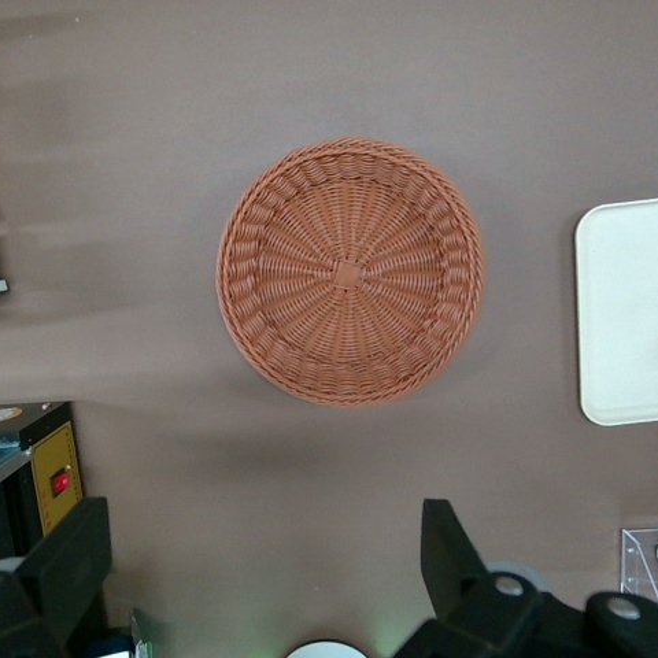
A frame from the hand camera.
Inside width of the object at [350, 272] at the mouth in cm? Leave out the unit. 27.4
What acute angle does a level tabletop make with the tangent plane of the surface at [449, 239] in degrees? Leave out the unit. 60
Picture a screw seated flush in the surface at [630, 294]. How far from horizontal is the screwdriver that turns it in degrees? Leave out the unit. 90
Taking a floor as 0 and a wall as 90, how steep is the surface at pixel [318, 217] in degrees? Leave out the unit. 2
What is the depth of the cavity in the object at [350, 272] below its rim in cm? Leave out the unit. 4.6
